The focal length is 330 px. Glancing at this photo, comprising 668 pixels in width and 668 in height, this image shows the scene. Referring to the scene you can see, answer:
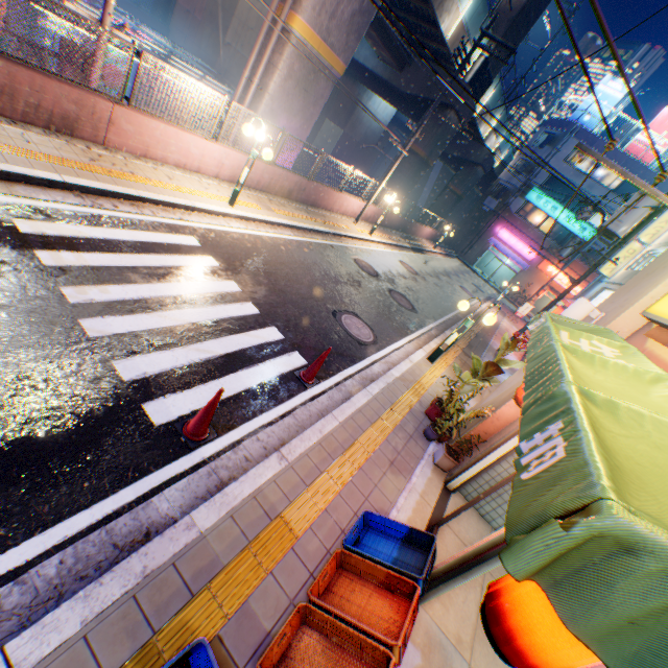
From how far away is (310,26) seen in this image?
35.8ft

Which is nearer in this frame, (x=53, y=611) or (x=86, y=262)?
(x=53, y=611)

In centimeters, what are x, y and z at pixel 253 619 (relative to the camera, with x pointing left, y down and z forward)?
(72, 255, 298)

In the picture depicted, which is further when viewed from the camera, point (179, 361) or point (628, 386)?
point (179, 361)

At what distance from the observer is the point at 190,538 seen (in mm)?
3156

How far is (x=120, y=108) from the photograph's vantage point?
757 centimetres

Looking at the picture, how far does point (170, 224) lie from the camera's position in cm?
753

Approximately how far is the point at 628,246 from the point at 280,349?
26.6 meters

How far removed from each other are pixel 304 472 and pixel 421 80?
25.2 m

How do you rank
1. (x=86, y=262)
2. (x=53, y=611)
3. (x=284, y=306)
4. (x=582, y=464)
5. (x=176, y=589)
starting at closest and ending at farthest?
(x=582, y=464)
(x=53, y=611)
(x=176, y=589)
(x=86, y=262)
(x=284, y=306)

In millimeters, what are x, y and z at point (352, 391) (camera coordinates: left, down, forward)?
(-371, 1178, 6793)

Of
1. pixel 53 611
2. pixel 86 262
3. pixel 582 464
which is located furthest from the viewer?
pixel 86 262

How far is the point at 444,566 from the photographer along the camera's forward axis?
366cm

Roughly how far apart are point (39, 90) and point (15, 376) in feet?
20.9

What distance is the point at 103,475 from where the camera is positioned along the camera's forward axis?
3.31m

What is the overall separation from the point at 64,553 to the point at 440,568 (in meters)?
3.61

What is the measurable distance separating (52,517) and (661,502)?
13.3ft

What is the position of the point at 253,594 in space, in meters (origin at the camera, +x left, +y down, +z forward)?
(0.75, 2.43, 3.12)

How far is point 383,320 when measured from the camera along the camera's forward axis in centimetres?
1073

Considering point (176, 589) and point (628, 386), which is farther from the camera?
point (176, 589)

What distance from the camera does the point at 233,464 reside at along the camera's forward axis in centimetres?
416

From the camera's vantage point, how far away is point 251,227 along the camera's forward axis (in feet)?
33.1

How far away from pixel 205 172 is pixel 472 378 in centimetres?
959
